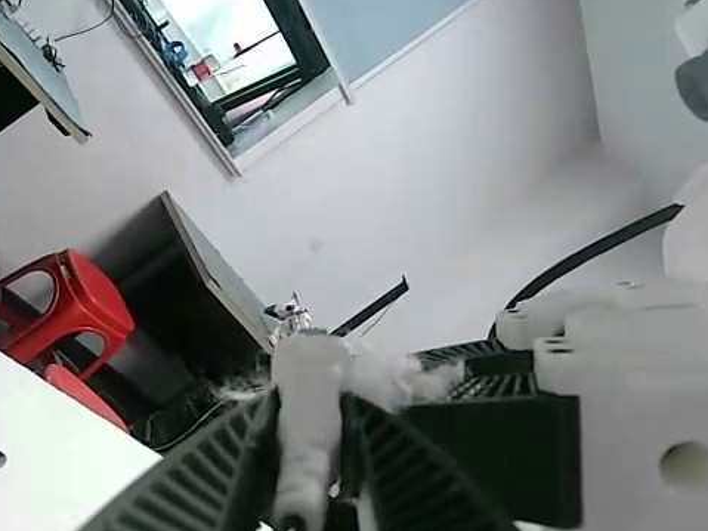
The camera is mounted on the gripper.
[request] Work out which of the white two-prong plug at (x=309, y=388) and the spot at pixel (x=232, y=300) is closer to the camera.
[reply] white two-prong plug at (x=309, y=388)
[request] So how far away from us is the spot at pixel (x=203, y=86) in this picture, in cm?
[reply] 218.4
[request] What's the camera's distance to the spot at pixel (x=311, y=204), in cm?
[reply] 249.6
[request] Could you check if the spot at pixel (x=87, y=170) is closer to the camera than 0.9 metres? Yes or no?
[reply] No
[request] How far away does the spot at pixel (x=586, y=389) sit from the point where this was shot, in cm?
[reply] 13.4
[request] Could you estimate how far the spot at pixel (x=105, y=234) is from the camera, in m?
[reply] 2.192
